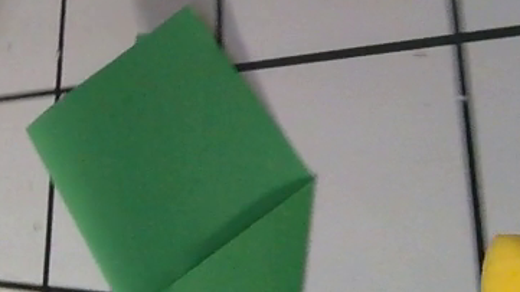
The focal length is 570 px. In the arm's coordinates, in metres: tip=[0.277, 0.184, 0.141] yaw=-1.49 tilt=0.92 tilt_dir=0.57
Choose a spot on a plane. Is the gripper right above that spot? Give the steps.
Plane: pixel (176, 186)
Where the gripper would land: (414, 254)
Gap right in the image ≈ -0.092 m
Gap up in the image ≈ 0.030 m
Image right, in the arm's axes = (cos(yaw), sin(yaw)) = (cos(-1.49), sin(-1.49)) = (0.081, -0.997)
Image up, in the arm's axes = (-sin(yaw), cos(yaw)) = (0.997, 0.081)
Move = gap right · image right + gap up · image up = -0.092 · (0.081, -0.997) + 0.030 · (0.997, 0.081) = (0.022, 0.094) m
Goal = tip + move = (0.277, 0.184) + (0.022, 0.094) = (0.299, 0.278) m
Distance to move = √(0.022² + 0.094²) = 0.097 m
Lined up (within 0.02 m)? 0.097 ≥ 0.02, so no
